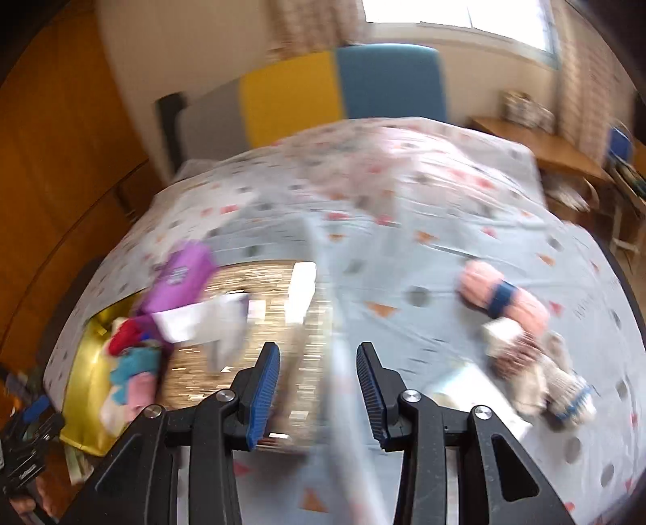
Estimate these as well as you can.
distance from camera to the spot at pixel x=262, y=358?
A. 0.050 metres B. 0.102 metres C. 0.025 metres

B

Q: distance between the spot at pixel x=262, y=358 and the spot at pixel x=165, y=282?
A. 0.078 metres B. 0.161 metres

B

For the spot at pixel x=148, y=173 and the spot at pixel x=476, y=316, how much farther from the camera is the first?
A. 0.946 metres B. 0.226 metres C. 0.462 metres

A

Who's closer to the camera, the spot at pixel x=429, y=275 or the spot at pixel x=165, y=282?
A. the spot at pixel x=165, y=282 B. the spot at pixel x=429, y=275

A

Determine whether the spot at pixel x=205, y=236 or the spot at pixel x=407, y=261 is closer to the camera.
A. the spot at pixel x=205, y=236 B. the spot at pixel x=407, y=261

B

How far is the spot at pixel x=476, y=316 from the spot at pixel x=429, y=275?
A. 0.086 metres B. 0.131 metres C. 0.037 metres D. 0.056 metres

A

What distance separates the spot at pixel x=148, y=173 from the spot at pixel x=407, y=261?
A. 2.539 metres B. 1.631 metres C. 3.954 metres

B

